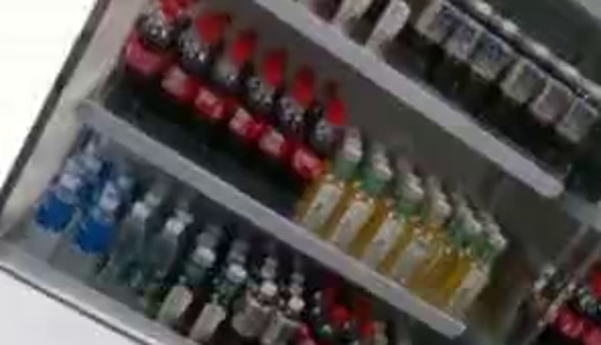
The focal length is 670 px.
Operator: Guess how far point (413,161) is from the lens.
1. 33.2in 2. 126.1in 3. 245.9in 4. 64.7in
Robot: 4
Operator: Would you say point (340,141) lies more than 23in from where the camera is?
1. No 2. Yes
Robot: 2
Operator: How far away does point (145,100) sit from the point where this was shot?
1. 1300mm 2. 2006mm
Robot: 1
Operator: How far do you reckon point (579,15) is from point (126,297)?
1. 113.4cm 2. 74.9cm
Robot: 1
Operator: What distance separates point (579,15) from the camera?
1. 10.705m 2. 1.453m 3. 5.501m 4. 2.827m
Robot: 2
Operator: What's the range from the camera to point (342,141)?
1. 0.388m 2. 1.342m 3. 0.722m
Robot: 2
